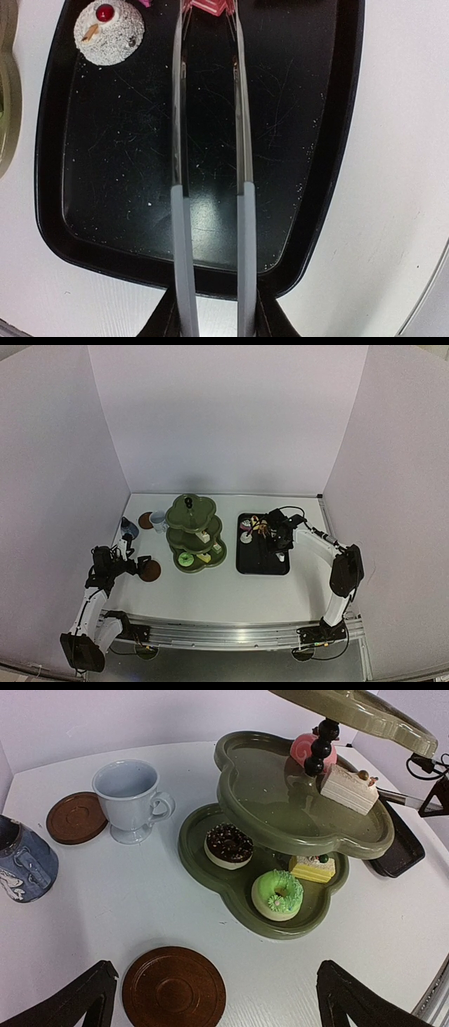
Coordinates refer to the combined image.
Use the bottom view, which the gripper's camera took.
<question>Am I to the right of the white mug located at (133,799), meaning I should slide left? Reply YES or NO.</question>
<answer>YES</answer>
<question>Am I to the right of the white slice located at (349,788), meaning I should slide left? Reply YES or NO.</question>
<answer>NO</answer>
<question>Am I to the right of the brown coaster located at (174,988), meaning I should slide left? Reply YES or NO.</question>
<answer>YES</answer>
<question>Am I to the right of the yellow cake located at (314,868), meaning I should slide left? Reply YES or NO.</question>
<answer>NO</answer>
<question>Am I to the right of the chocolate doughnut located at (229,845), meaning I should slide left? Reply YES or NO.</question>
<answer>NO</answer>
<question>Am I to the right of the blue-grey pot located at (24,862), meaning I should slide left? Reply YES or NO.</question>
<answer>YES</answer>
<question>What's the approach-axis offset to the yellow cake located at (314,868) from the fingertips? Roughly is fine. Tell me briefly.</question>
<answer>22 centimetres forward.</answer>
